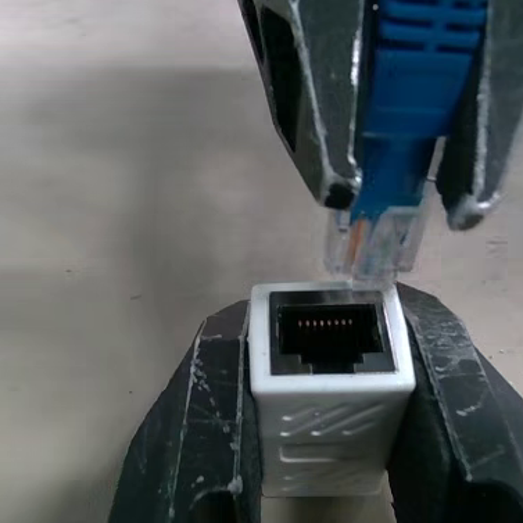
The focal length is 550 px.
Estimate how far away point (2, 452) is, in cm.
8.8
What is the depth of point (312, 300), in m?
0.079
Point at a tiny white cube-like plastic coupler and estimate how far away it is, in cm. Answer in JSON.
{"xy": [329, 390], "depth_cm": 6.9}
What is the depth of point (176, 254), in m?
0.117
